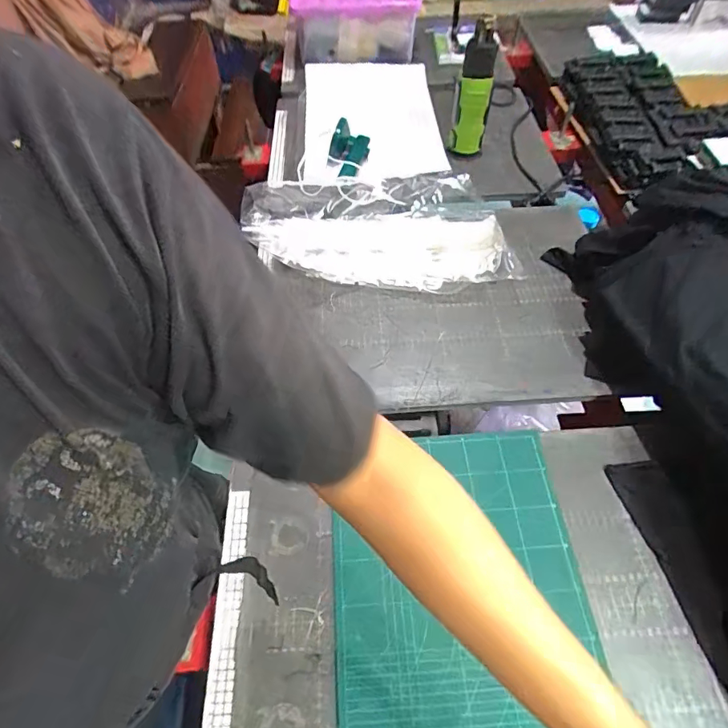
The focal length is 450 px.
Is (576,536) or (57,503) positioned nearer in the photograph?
(57,503)

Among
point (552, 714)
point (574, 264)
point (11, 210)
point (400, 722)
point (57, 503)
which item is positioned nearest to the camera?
point (11, 210)

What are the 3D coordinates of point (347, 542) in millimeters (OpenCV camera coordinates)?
(-21, 226, 576)

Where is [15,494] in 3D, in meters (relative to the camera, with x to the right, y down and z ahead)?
(-0.134, 0.050, 0.175)

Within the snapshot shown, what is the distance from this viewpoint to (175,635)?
0.383 meters

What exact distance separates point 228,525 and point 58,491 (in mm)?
438

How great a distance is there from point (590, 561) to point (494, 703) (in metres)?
0.200

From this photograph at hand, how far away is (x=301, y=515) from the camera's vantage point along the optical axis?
0.602 meters

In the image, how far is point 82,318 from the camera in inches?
6.83

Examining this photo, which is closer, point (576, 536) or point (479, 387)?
point (576, 536)

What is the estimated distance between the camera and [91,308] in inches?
6.87

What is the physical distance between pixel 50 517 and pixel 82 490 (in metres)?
0.016

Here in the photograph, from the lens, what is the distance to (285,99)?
49.47 inches

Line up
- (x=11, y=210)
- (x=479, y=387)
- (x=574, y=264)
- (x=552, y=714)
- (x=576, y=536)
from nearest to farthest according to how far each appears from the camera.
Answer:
(x=11, y=210)
(x=552, y=714)
(x=576, y=536)
(x=479, y=387)
(x=574, y=264)

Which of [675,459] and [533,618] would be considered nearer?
[533,618]

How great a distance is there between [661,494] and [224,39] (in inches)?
94.65

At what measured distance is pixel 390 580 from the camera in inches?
21.80

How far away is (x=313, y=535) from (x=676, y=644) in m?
0.438

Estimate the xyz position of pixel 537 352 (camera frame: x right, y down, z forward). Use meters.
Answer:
(0.285, -0.019, 0.747)

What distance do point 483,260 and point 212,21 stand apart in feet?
6.547

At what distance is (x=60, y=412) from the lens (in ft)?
0.592

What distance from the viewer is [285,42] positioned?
162.6cm

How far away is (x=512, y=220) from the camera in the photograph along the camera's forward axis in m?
0.919
